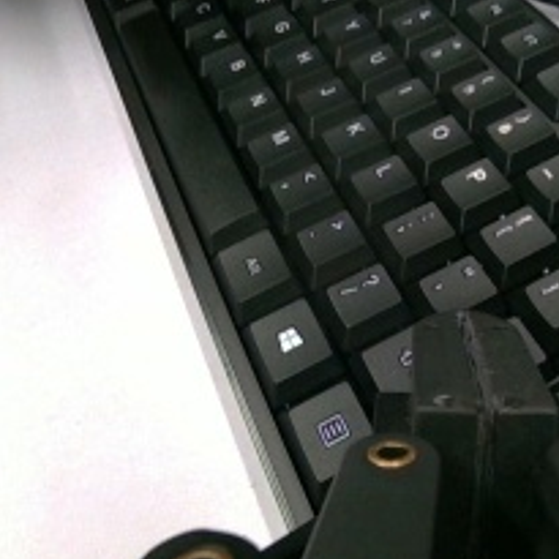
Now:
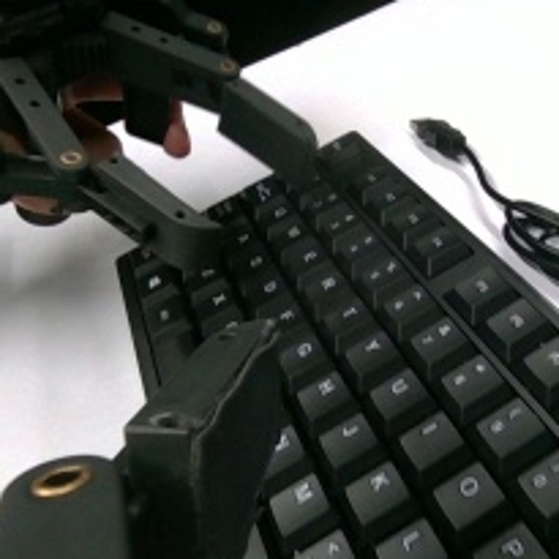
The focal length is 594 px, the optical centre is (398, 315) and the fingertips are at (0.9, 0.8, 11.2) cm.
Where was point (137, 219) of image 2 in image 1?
out of view
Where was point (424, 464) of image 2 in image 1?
[399, 117]
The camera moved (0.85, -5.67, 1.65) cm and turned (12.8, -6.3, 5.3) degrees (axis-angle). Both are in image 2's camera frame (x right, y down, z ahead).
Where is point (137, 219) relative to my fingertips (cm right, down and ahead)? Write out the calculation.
Match in image 1: out of view, so can't triangulate
Depth by eye ≈ 18.3 cm
Right of the camera = (x − centre x) × depth ÷ focal length = (137 − 398) × 18.3 ÷ 594 = -8.0 cm
Down from the camera = (y − centre y) × depth ÷ focal length = (219 − 315) × 18.3 ÷ 594 = -3.0 cm
Offset = (right, down, depth) − fingertips = (-8.0, -3.0, 18.3) − (0.9, 0.8, 11.2) = (-8.9, -3.8, 7.1) cm
If I closed now, would that point be between the fingertips? no
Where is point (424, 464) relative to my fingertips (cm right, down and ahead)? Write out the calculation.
Match in image 1: (399, 117)
Lens distortion: small
Corrected for the turn = (399, 117) rotated by (-12.8, 6.3, -5.3) degrees = (452, 254)
Disparity in y = 254 − 464 = -210 px
Pixels from centre = 254 − 315 = -61 px
Depth = (focal length × move down − pixels from centre × move ahead) ÷ disparity = (594 × (-5.67) − (-61) × 1.65) ÷ (-210) = (-3367.98 − (-100.65)) ÷ (-210) = -3267.33 ÷ (-210) = 15.6 cm
Right of the camera = (x − centre x) × depth ÷ focal length = (424 − 398) × 15.6 ÷ 594 = 0.7 cm
Down from the camera = (y − centre y) × depth ÷ focal length = (464 − 315) × 15.6 ÷ 594 = 3.9 cm
Offset = (right, down, depth) − fingertips = (0.7, 3.9, 15.6) − (0.9, 0.8, 11.2) = (-0.2, 3.1, 4.4) cm
If I closed now, would that point be between the fingertips? no
